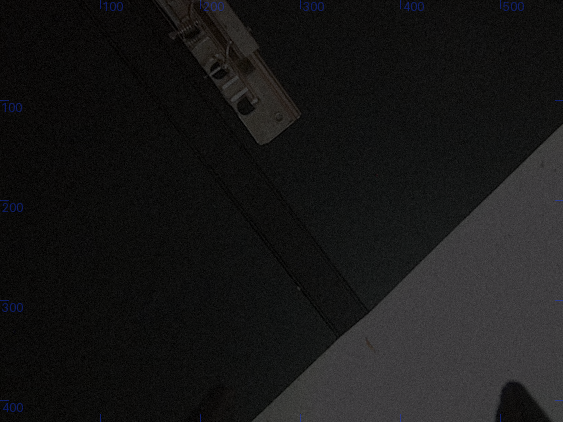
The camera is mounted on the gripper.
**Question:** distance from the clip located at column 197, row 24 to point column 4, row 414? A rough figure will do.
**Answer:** Around 201 mm.

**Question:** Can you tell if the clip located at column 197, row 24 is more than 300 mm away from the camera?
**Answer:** No.

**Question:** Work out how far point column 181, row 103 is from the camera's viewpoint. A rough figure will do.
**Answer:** Around 249 mm.

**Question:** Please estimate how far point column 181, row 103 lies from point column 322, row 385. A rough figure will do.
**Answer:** Around 162 mm.

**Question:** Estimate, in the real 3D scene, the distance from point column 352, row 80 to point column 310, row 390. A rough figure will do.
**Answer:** Around 163 mm.

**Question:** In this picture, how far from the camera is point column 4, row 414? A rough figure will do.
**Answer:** Around 257 mm.

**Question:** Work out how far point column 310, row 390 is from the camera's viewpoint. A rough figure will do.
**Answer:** Around 266 mm.

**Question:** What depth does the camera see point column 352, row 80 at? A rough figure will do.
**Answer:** Around 252 mm.

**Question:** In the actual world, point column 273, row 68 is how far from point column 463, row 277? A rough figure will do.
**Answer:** Around 159 mm.

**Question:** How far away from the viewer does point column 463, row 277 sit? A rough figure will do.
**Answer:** Around 266 mm.

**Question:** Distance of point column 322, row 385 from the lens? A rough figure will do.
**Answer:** Around 266 mm.

